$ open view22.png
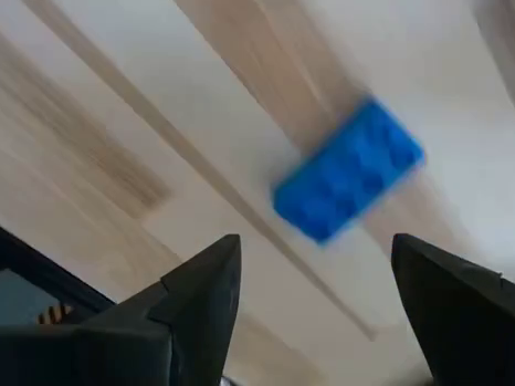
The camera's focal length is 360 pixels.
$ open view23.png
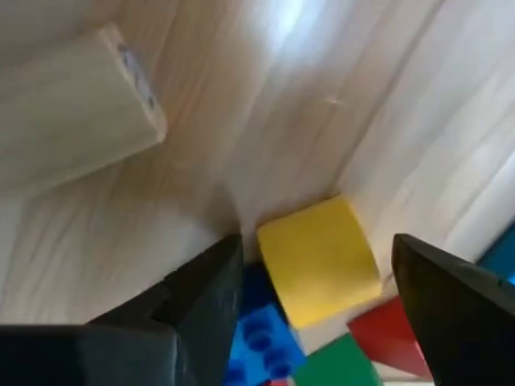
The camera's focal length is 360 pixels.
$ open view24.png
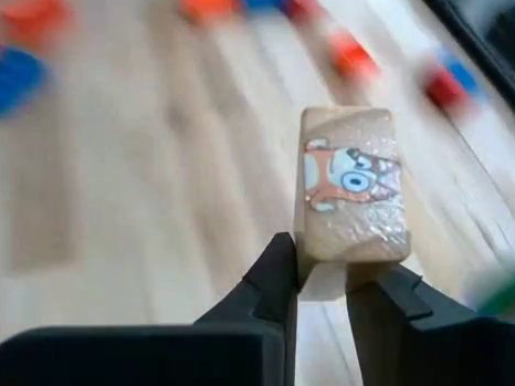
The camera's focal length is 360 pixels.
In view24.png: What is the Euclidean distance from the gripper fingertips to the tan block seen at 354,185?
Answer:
4.0 cm
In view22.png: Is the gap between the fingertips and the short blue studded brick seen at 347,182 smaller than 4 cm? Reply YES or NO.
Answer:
NO
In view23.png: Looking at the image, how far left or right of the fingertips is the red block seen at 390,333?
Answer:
2.9 cm to the right
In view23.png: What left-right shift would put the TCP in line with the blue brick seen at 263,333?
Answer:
1.8 cm to the left
